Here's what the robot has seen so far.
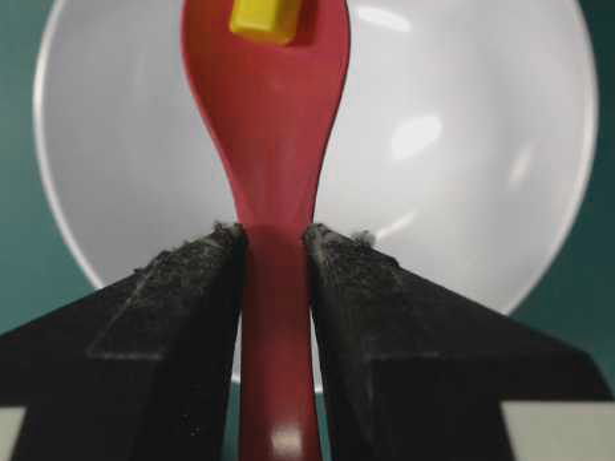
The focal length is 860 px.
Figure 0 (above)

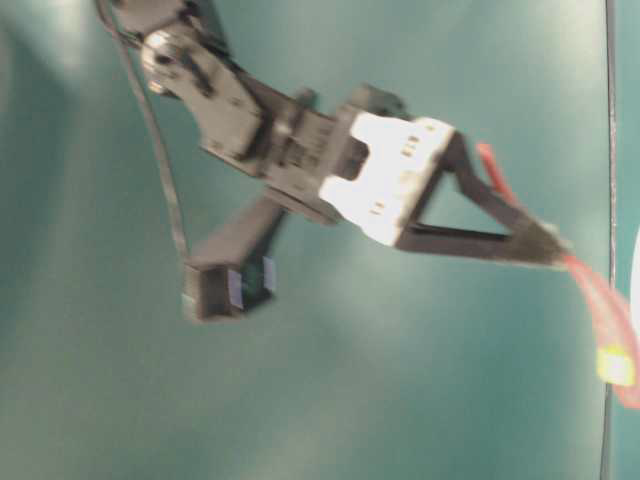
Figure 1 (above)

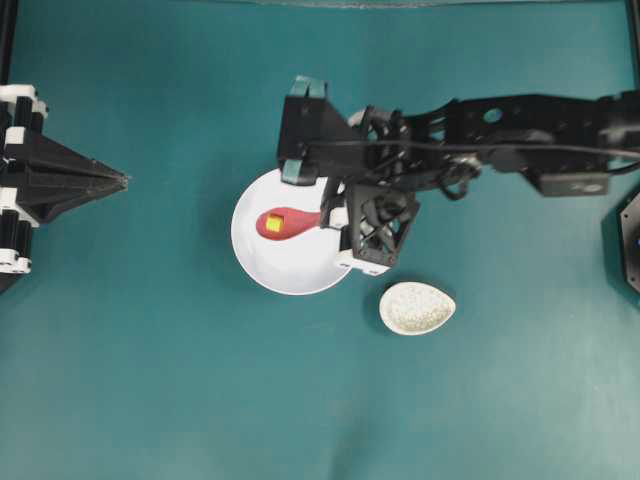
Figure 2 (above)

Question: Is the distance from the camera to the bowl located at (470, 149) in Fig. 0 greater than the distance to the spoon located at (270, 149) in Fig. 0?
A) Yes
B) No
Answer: A) Yes

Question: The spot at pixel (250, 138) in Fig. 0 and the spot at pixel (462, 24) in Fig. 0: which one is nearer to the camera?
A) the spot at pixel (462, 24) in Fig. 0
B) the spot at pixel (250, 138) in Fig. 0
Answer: B) the spot at pixel (250, 138) in Fig. 0

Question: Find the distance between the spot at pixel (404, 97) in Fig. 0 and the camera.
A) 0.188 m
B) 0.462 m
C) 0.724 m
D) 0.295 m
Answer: D) 0.295 m

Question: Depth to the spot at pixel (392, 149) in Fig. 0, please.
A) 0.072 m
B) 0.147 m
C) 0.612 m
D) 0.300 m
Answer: D) 0.300 m

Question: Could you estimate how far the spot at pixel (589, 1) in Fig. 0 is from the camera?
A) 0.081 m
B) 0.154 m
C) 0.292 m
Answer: C) 0.292 m

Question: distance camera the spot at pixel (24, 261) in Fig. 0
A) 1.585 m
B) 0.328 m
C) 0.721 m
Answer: B) 0.328 m

